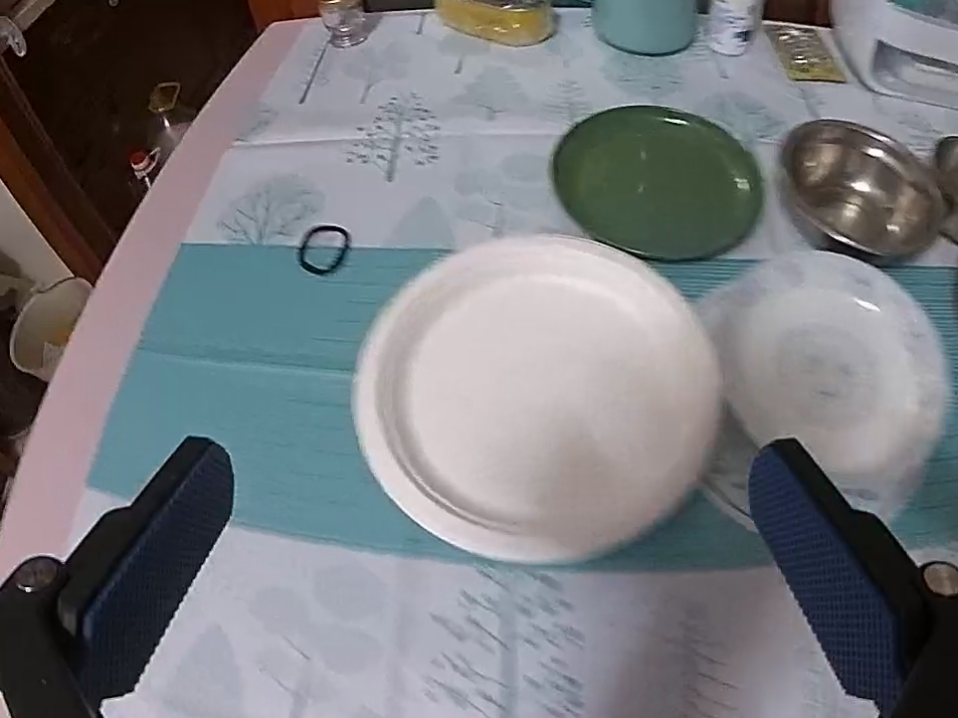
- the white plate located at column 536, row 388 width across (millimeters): 231
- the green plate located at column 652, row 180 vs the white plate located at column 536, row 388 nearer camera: white plate
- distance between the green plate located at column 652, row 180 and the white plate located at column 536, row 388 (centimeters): 20.7
